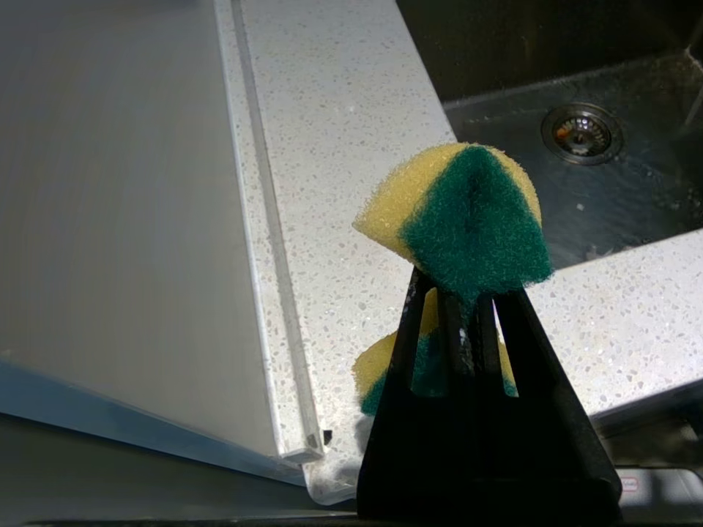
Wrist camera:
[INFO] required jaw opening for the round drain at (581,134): 0.117 meters
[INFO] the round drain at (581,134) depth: 0.697 meters
